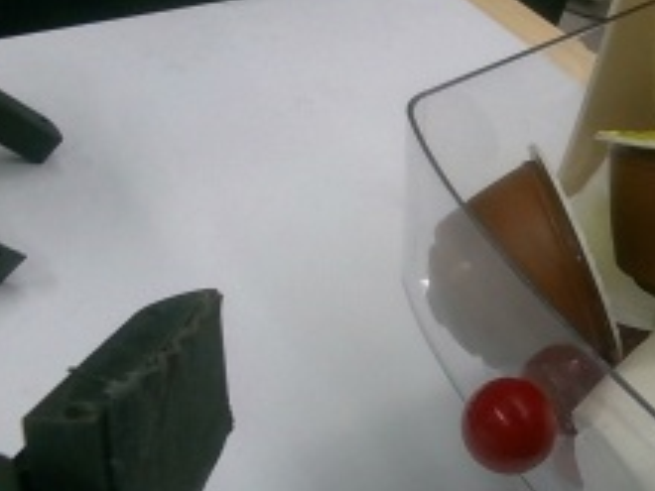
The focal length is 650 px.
The range from the camera to the point at [459, 441] is 0.248 meters.
The range from the camera to the point at [123, 319] is 0.282 meters.
The range from the camera to the point at [159, 99] is 0.394 meters.
The range from the camera to the point at [382, 168] is 0.364 meters.
